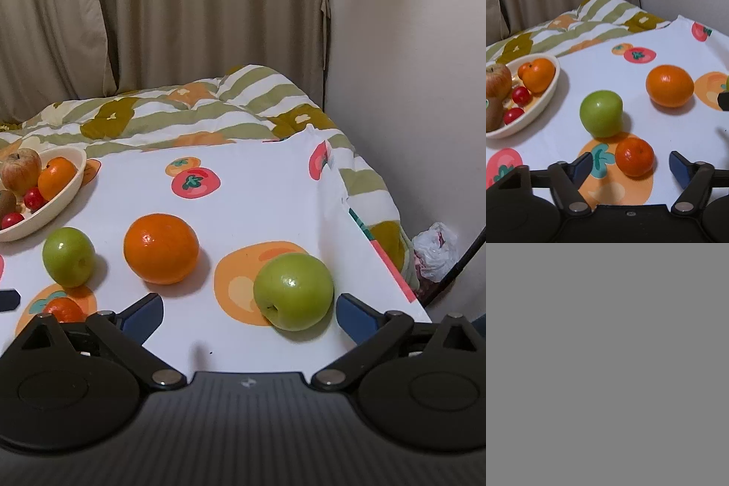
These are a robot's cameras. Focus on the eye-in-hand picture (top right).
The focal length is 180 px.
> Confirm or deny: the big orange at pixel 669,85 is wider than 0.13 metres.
No.
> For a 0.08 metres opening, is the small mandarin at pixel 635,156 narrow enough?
Yes.
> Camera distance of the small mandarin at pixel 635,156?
0.160 metres.
